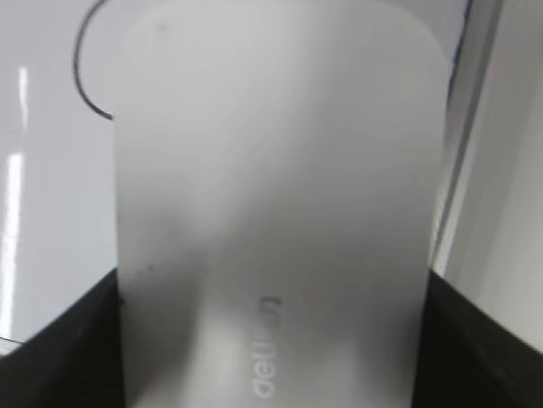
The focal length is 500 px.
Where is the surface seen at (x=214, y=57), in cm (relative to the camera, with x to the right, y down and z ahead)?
(-1.0, -2.6, 8.9)

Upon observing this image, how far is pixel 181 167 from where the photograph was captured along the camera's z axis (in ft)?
0.307

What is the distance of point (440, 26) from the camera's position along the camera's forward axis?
236mm

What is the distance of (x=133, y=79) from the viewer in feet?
0.297

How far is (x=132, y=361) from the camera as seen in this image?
0.336ft

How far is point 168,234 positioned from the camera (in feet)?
0.316

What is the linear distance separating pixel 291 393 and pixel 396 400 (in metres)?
0.021

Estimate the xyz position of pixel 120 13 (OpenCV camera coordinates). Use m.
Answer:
(-0.077, -0.096, 0.255)

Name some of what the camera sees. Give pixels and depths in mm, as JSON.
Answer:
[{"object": "eraser", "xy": [274, 231], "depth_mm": 95}]

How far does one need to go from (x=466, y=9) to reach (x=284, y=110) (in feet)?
0.601

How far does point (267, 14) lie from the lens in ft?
0.285

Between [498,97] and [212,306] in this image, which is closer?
[212,306]

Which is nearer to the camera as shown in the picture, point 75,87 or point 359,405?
point 359,405

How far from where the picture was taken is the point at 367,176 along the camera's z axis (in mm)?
92

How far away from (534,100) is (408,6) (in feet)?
0.246

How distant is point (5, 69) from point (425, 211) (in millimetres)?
256

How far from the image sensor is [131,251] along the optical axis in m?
0.098

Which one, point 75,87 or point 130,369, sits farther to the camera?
point 75,87
